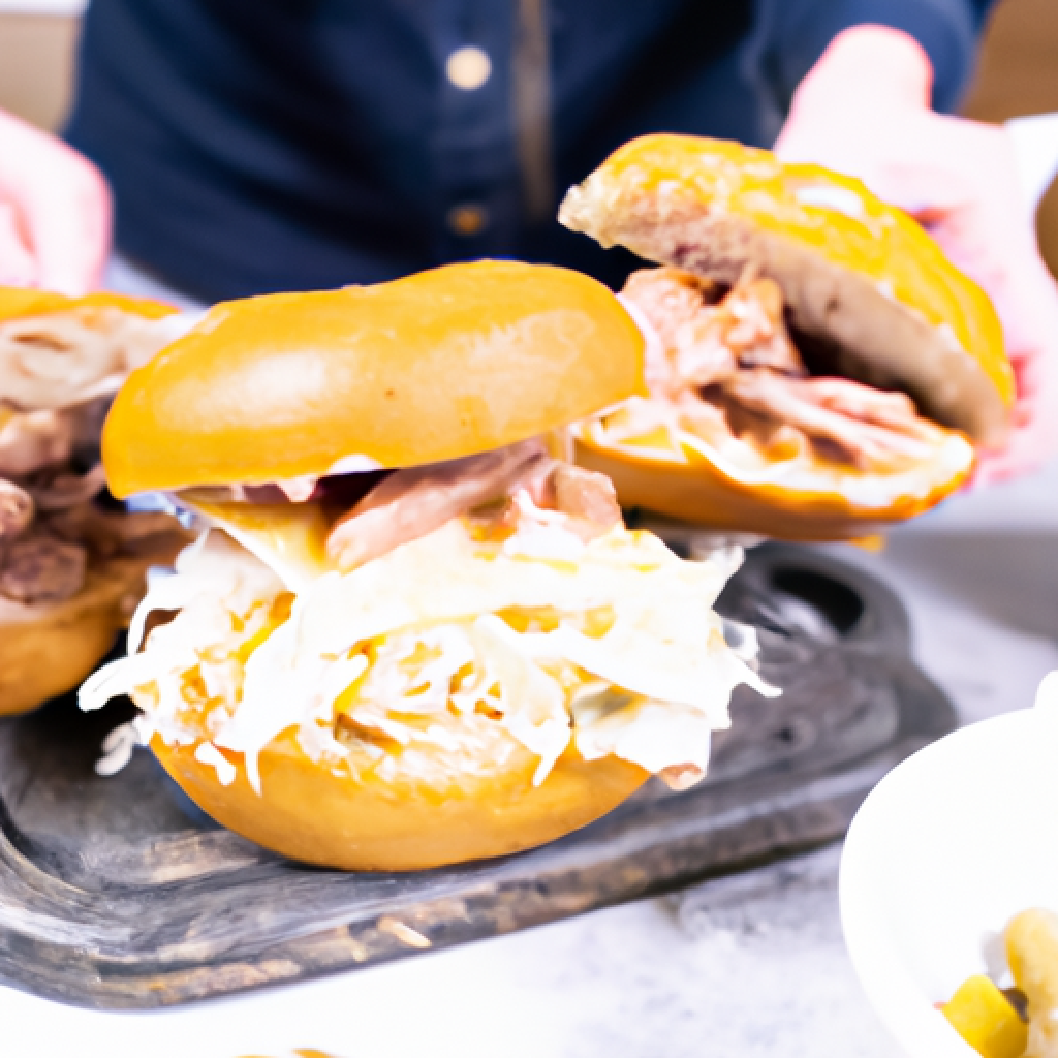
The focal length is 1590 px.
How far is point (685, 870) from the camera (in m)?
0.319
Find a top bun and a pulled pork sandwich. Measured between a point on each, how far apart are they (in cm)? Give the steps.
Top bun: at (372, 377), depth ≈ 28.6 cm
Pulled pork sandwich: at (412, 573), depth ≈ 30.8 cm
Gap in the image plane ≈ 3.6 cm
Depth gap = 30.8 - 28.6 = 2.2 cm
Total distance = √(gap in the image plane² + depth gap²) = √(3.6² + 2.2²) = 4.2 cm
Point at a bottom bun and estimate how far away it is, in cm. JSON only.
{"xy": [399, 804], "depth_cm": 29.9}
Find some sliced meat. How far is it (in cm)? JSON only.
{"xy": [426, 501], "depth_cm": 31.2}
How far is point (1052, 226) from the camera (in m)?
0.366
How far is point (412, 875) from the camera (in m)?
0.318
